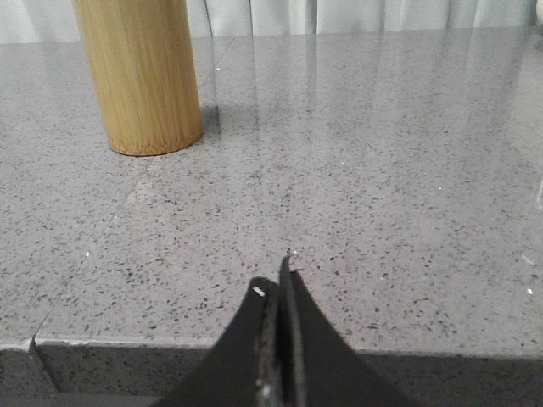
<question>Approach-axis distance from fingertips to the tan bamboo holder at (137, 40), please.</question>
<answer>Approx. 8.4 inches.</answer>
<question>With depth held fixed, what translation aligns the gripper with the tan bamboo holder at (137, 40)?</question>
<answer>Approximately 3.8 inches to the left and 2.7 inches up.</answer>
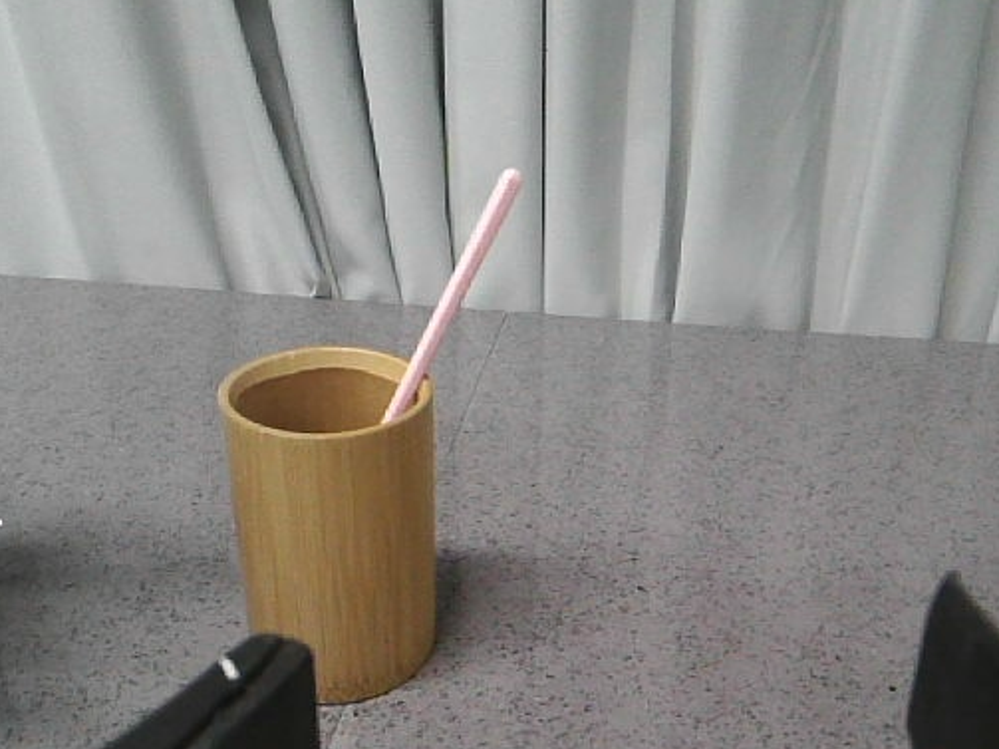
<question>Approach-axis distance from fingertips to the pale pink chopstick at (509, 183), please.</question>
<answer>Approx. 11.2 inches.</answer>
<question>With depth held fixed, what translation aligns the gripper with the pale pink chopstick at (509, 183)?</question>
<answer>Approximately 1.4 inches to the left and 1.1 inches up.</answer>
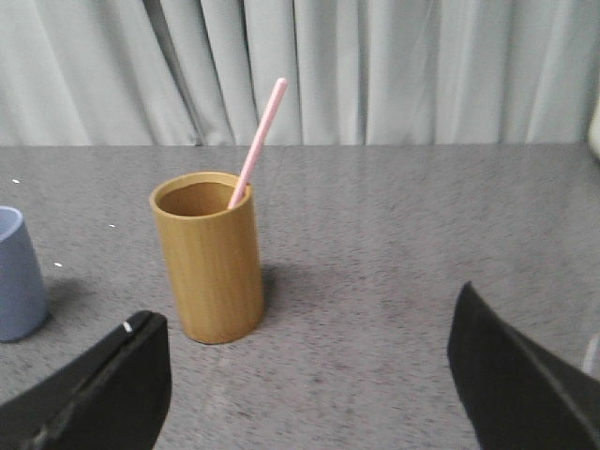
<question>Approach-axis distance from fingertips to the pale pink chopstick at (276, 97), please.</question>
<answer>Approx. 10.2 inches.</answer>
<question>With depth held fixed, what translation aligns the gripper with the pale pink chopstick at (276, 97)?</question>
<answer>Approximately 0.8 inches to the left and 1.2 inches up.</answer>
